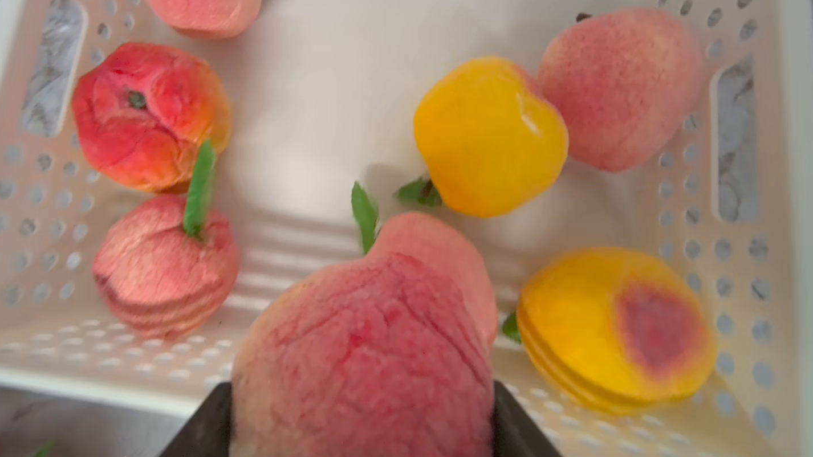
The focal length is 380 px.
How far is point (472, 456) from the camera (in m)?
0.074
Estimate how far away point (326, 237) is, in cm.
22.5
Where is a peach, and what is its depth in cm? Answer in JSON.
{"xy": [620, 70], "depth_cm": 16.7}
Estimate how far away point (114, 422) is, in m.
0.215
